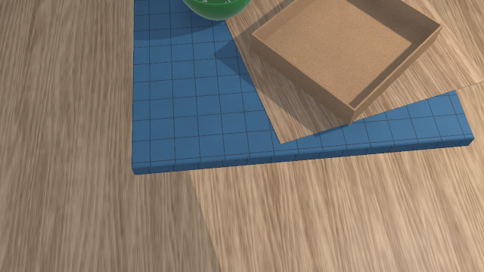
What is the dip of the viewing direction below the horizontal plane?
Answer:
60°.
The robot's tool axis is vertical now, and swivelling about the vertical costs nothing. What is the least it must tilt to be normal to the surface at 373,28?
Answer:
0°.
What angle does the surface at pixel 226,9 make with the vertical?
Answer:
11°.
